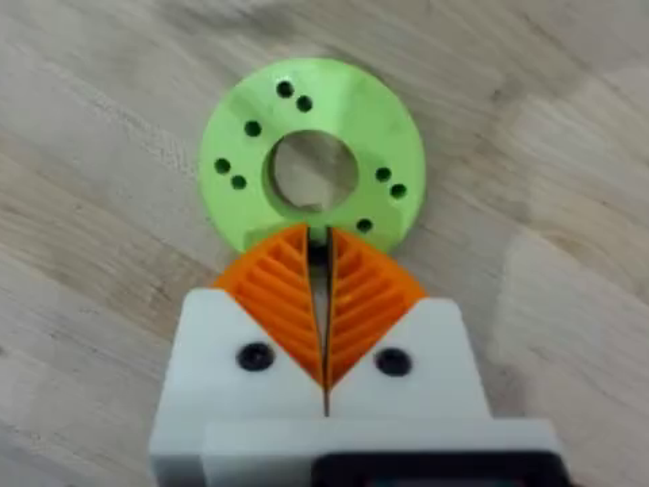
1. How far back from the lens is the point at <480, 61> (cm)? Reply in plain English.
The estimated depth of the point at <480, 61> from the camera is 20.1 centimetres.
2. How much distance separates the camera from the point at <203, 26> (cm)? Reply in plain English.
From where the picture was taken, the point at <203, 26> is about 20.1 centimetres away.
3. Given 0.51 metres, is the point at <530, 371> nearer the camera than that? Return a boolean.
true
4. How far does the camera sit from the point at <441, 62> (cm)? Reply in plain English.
The depth of the point at <441, 62> is 20.2 centimetres.
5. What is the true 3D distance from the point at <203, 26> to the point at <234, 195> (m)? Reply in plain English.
From the point at <203, 26> to the point at <234, 195> it is 0.072 metres.
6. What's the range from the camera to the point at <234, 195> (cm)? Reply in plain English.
From the viewpoint of this photo, the point at <234, 195> is 19.5 centimetres away.
